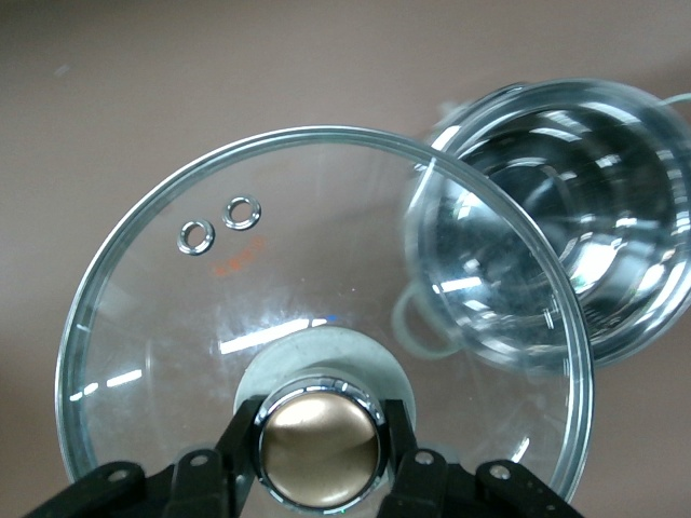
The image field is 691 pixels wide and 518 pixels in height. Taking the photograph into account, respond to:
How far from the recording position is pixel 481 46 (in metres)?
0.434

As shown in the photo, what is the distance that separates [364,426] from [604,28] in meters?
0.483

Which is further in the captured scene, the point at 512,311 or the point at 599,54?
the point at 599,54

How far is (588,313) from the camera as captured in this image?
40.9 centimetres

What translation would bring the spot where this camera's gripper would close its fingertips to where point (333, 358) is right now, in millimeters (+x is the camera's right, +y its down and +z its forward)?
(4, -25, -2)

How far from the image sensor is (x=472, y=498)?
10.5 cm

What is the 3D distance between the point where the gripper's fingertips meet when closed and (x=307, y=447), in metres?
0.028

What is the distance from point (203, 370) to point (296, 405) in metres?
0.091

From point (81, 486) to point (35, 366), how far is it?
55.9 centimetres

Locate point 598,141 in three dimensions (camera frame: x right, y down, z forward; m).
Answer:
(0.219, -0.107, 0.363)

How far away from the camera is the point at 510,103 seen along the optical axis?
327 millimetres

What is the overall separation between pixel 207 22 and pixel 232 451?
47.1 cm

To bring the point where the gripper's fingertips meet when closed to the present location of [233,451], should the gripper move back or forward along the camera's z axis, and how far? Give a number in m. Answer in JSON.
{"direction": "back", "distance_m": 0.041}

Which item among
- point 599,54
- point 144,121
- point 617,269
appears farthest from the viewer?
point 144,121

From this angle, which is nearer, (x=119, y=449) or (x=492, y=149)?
(x=119, y=449)

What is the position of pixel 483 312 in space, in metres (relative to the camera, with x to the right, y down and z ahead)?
(0.079, 0.029, 0.247)

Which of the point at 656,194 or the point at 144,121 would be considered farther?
the point at 144,121

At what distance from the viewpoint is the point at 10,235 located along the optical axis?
50.9cm

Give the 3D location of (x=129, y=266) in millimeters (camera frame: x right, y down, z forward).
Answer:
(-106, 1, 200)

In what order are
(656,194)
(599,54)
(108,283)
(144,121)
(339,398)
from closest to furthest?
1. (339,398)
2. (108,283)
3. (656,194)
4. (599,54)
5. (144,121)

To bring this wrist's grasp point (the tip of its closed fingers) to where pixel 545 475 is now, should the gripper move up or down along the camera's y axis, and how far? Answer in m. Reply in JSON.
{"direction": "down", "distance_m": 0.040}

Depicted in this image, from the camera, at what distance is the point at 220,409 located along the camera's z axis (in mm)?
205

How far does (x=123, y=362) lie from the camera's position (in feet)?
0.668

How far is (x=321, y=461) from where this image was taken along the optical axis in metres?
0.136

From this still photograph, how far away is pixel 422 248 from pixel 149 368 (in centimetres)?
15.9

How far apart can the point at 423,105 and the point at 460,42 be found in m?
0.072

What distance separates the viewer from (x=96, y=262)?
0.194 m
